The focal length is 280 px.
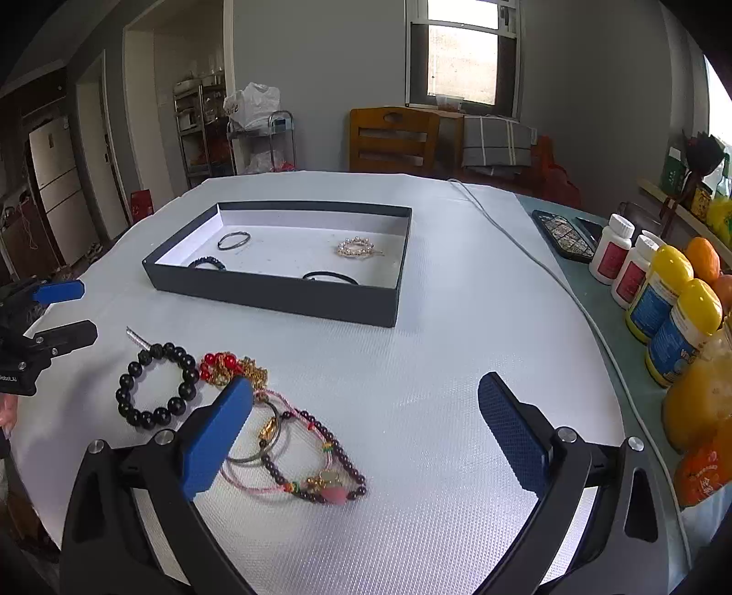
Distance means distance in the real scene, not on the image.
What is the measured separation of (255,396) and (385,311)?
119mm

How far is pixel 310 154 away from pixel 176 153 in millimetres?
1683

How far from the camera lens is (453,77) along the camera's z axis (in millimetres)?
971

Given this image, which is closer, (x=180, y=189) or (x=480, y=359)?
(x=480, y=359)

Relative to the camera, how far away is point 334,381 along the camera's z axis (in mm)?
197

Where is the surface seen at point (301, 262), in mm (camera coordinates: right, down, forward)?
(-69, -43, 310)

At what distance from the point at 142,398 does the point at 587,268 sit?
54.2 cm

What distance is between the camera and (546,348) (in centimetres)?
21.2

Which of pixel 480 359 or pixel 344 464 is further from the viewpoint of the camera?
pixel 480 359

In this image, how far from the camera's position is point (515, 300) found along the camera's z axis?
261 mm

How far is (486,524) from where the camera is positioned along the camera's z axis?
11.2 cm

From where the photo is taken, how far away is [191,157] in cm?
202.0

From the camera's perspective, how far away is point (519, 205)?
1.551 ft

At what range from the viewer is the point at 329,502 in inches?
5.00

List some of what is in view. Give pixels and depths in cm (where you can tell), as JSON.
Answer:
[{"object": "dark tray", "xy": [565, 236], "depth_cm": 36.4}, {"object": "black bead bracelet", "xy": [156, 389]}, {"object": "dark shallow box", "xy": [275, 293], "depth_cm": 23.7}, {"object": "grey cable", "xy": [526, 247]}]

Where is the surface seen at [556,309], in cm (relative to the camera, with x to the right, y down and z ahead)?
(20.6, 1.0, 24.9)

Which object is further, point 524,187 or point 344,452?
point 524,187

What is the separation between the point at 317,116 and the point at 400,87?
0.42 m
